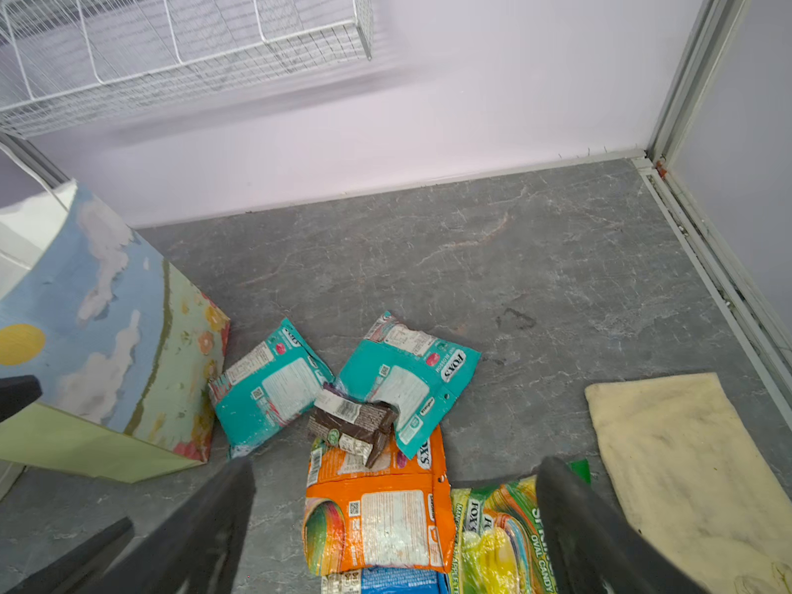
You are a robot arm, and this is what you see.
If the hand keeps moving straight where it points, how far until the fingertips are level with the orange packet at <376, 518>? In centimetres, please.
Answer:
12.9
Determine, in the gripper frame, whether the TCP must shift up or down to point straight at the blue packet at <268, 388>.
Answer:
down
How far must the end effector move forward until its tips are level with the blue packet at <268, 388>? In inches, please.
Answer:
10.4
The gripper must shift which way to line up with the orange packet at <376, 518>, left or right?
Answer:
left
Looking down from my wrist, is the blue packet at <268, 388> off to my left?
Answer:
Yes.
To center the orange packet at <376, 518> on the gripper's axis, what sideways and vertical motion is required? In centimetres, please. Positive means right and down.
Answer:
(-1.4, 24.0)
